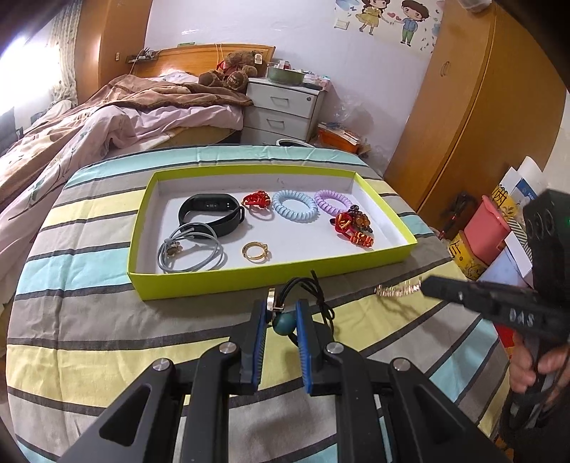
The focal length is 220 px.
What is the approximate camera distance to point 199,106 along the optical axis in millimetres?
818

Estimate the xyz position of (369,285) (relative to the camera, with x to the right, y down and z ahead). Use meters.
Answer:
(0.087, 0.036, 0.204)

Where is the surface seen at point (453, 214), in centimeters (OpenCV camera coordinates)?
(76.4, -15.7, 75.3)

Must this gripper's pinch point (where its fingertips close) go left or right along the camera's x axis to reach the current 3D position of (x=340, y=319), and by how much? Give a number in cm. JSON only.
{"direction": "right", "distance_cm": 4.9}

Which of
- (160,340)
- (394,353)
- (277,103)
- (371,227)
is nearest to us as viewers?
(160,340)

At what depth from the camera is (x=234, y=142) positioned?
118.3cm

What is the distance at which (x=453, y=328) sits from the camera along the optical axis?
182 millimetres

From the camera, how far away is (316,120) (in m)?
1.205

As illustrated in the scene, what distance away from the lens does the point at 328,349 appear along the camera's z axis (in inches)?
3.09

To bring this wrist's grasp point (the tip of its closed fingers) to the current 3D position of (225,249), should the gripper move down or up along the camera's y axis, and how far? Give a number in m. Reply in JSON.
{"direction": "up", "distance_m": 0.035}

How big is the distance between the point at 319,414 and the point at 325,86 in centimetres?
152.6

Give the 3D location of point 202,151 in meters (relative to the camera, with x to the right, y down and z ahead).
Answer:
(-0.134, -0.163, 0.322)

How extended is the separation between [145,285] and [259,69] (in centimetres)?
148.0

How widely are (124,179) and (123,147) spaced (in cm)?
47.4

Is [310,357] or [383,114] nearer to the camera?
[310,357]

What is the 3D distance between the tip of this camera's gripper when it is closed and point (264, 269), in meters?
0.035

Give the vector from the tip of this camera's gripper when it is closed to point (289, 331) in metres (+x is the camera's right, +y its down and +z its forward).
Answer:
(0.004, 0.013, -0.010)

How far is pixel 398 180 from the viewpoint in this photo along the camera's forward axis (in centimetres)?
116.7

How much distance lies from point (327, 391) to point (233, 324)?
0.103m

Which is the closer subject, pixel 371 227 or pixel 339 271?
pixel 339 271

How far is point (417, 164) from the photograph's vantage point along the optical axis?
91.9 centimetres

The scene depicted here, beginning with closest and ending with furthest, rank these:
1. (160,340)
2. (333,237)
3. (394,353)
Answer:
(160,340)
(394,353)
(333,237)

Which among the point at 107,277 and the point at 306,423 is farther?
the point at 107,277

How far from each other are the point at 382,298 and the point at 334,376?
15.2cm

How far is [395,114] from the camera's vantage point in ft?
3.912

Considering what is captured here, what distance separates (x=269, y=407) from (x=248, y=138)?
1332 millimetres

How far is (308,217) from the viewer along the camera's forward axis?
244 mm
